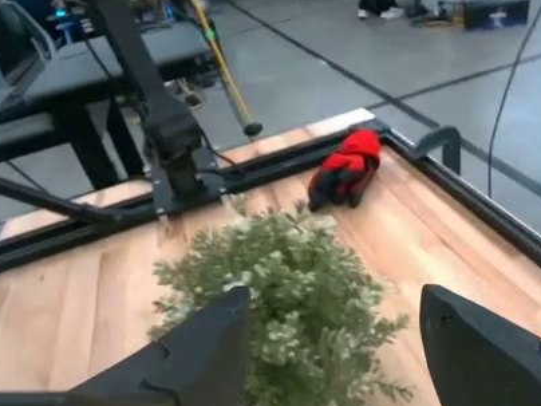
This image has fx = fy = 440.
the glove - width: 0.08 m
3D distance between the plant near column 318, row 331 and the glove near column 347, row 170: 0.41 m
the plant distance from lens: 0.27 m
